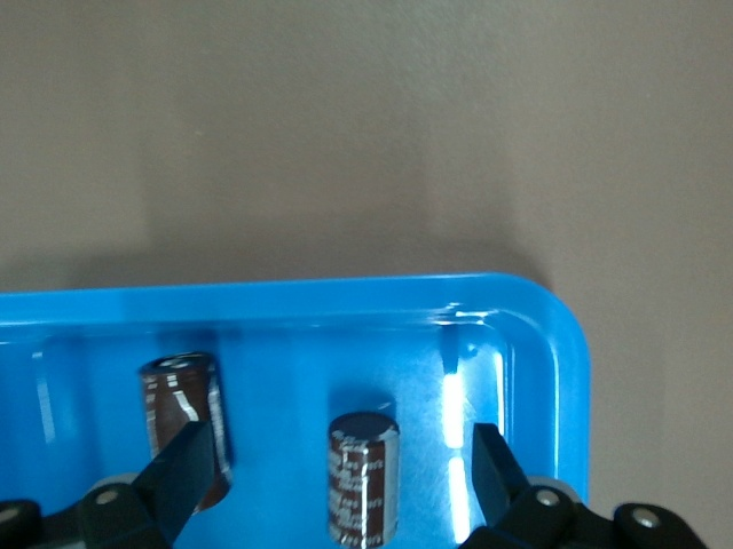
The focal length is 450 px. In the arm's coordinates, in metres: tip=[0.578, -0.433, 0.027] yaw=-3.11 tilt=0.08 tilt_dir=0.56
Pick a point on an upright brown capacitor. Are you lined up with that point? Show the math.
Upright brown capacitor: pixel (364, 479)
Where the gripper would land: (346, 431)
Offset right in the picture ~ 0.007 m
Offset up in the picture ~ -0.017 m
Picture right, in the arm's axes = (cos(yaw), sin(yaw)) = (cos(-3.11), sin(-3.11)) = (-1.000, -0.032)
Picture up, in the arm's axes = (-sin(yaw), cos(yaw)) = (0.032, -1.000)
Move = offset right * picture right + offset up * picture up = 0.007 * (-1.000, -0.032) + (-0.017) * (0.032, -1.000) = (-0.008, 0.017) m
Goal = tip + move = (0.578, -0.433) + (-0.008, 0.017) = (0.570, -0.416) m
Length of the move = sqrt((-0.008)**2 + 0.017**2) = 0.019 m
Lined up (within 0.02 m)? 0.019 < 0.02, so yes
